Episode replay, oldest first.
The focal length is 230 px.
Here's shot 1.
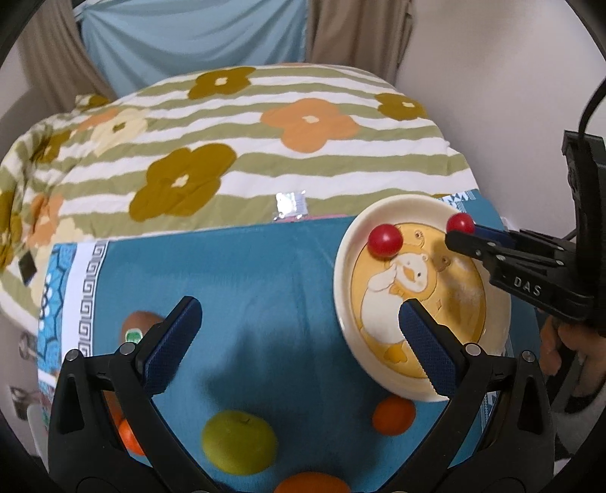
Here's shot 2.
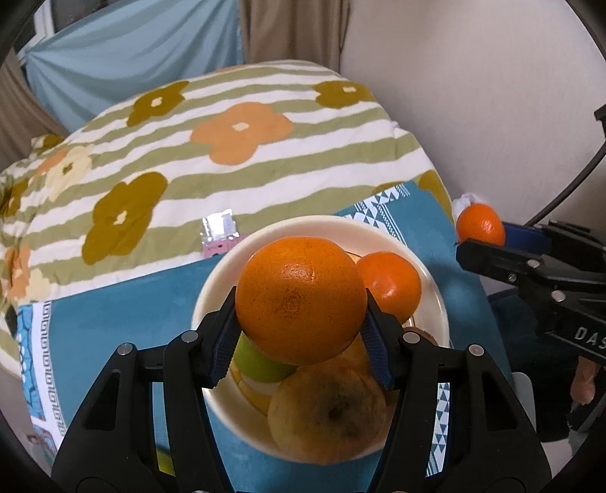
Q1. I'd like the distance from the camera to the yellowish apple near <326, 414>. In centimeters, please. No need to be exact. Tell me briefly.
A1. The camera is 10 centimetres from the yellowish apple near <326, 414>.

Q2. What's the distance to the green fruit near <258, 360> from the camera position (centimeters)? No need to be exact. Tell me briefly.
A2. Maybe 13 centimetres.

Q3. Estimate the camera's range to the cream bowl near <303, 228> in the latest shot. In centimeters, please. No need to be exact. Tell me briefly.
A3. 20 centimetres from the camera.

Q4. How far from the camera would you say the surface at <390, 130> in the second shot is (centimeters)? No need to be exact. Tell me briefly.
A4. Approximately 59 centimetres.

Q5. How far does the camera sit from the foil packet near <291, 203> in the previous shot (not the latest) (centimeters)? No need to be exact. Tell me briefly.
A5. I'd say 49 centimetres.

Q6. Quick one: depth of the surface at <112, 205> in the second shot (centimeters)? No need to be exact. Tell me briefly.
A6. Maybe 47 centimetres.

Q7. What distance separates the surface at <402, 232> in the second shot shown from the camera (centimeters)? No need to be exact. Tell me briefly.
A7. It's roughly 23 centimetres from the lens.

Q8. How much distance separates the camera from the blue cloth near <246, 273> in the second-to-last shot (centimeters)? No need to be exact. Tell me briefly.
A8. It's about 21 centimetres away.

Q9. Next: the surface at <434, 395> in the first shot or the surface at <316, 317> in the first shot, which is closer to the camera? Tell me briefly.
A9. The surface at <434, 395> in the first shot, by the look of it.

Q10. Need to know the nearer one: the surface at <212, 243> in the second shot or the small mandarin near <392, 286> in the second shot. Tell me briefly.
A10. Should be the small mandarin near <392, 286> in the second shot.

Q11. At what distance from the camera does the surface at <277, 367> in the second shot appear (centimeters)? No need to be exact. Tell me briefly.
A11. That's 13 centimetres.

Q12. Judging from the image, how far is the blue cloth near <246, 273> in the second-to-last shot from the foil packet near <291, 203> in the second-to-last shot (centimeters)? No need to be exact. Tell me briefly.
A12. The distance is about 29 centimetres.

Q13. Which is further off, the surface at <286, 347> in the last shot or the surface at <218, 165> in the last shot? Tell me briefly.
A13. The surface at <218, 165> in the last shot is more distant.

